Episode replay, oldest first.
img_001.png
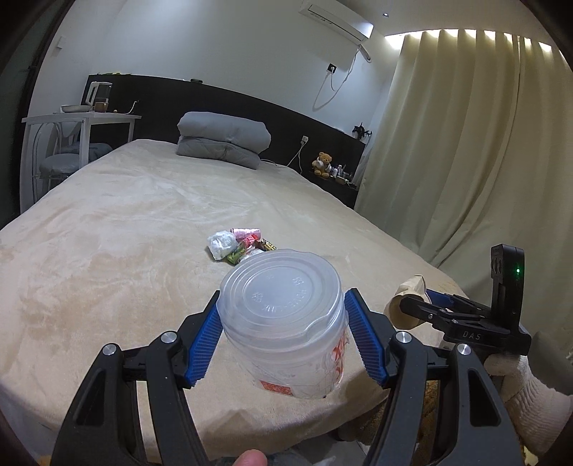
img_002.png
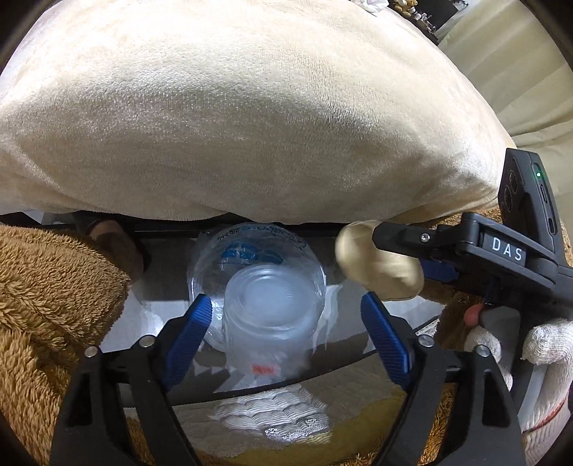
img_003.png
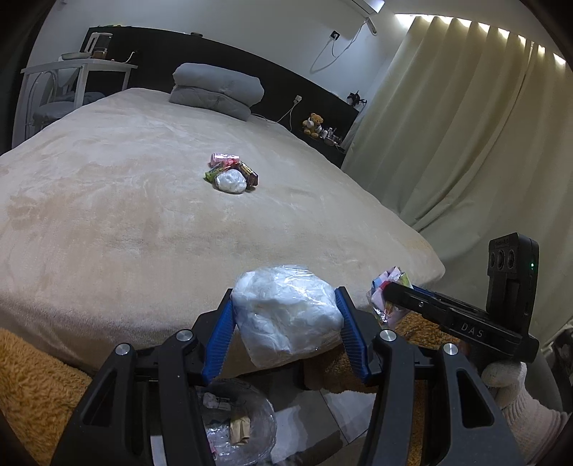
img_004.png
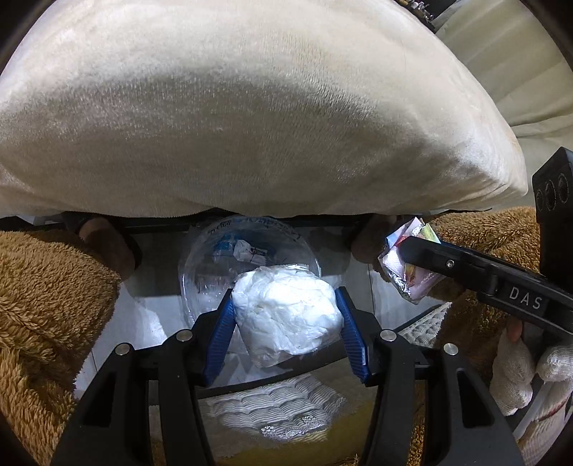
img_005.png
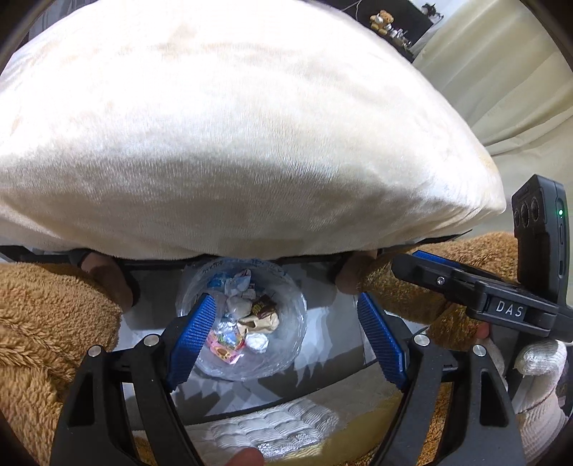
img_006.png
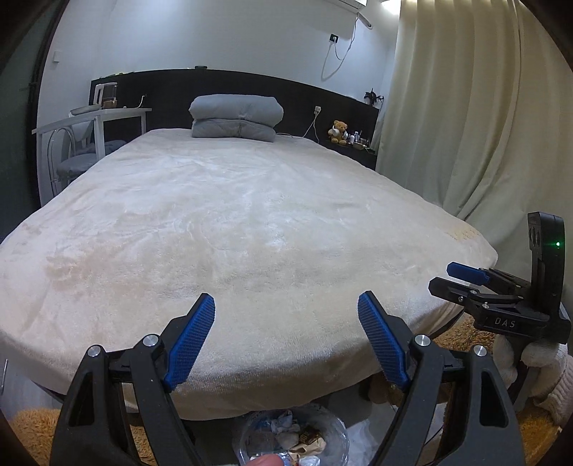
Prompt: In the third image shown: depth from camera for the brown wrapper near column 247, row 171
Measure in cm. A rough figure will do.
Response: 43 centimeters

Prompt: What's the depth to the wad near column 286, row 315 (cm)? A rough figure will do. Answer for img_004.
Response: 10 centimeters

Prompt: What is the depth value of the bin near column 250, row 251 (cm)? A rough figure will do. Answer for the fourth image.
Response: 48 centimeters

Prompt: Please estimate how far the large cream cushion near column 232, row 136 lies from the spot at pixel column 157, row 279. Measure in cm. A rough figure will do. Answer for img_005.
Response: 45 centimeters

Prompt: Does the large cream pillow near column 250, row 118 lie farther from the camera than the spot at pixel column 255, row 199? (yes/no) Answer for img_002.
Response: no

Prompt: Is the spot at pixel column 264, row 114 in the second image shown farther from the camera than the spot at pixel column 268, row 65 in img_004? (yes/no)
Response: yes

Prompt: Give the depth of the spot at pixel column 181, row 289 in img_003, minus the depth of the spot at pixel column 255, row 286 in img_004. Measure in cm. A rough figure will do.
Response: 11 centimeters

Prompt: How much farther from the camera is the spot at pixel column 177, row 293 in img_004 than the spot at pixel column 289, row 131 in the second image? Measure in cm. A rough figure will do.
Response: 31 centimeters

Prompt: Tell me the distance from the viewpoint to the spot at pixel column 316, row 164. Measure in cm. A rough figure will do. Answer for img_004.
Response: 15 centimeters

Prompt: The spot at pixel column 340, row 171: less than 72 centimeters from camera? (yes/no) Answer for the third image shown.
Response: no

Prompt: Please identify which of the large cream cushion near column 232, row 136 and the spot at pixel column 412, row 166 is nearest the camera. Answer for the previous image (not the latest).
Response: the large cream cushion near column 232, row 136

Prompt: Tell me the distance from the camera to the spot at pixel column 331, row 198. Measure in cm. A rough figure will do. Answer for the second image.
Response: 20 centimeters

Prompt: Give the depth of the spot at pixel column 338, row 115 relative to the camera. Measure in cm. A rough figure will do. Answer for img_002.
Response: 12 centimeters

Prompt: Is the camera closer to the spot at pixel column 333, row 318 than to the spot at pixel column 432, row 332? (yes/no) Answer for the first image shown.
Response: yes

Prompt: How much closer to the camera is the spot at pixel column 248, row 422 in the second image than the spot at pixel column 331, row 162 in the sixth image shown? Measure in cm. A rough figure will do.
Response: 83 centimeters

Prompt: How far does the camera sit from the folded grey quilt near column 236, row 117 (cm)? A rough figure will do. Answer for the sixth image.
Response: 136 centimeters

